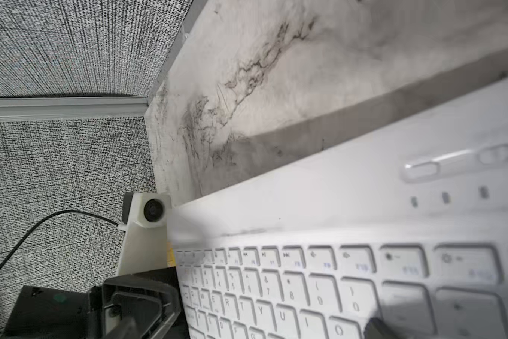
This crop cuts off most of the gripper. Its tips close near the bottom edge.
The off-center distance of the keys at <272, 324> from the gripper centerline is 8 mm right.
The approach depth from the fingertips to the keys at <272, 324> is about 29 mm.
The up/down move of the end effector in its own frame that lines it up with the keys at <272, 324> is 30 mm down.
